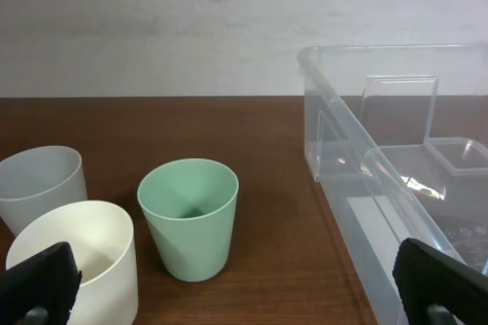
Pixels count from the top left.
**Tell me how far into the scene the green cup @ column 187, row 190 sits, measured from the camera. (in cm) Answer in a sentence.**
The green cup @ column 187, row 190 is at a depth of 30 cm.

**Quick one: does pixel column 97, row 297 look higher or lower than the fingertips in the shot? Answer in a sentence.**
In the shot, pixel column 97, row 297 appears lower than the fingertips.

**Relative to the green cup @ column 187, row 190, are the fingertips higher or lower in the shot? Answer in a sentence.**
In the shot, the fingertips appear lower than the green cup @ column 187, row 190.

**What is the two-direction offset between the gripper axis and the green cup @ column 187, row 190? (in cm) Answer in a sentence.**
To line the gripper up with the green cup @ column 187, row 190 in its own frame, it should move 5 cm to the left and 10 cm down.

